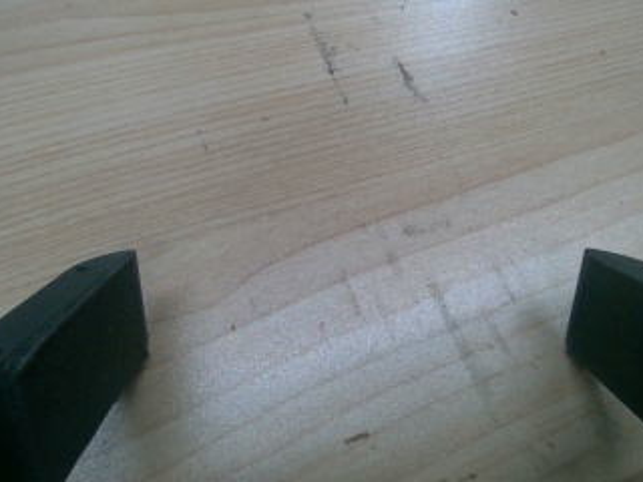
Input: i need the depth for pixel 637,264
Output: Estimated at 7.7 cm.
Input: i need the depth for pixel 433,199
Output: Estimated at 11.4 cm.
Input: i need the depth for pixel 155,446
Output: Estimated at 8.7 cm.
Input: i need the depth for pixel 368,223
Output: Estimated at 11.0 cm.
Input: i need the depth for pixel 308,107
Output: Estimated at 12.7 cm.
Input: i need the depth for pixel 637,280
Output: Estimated at 7.1 cm.
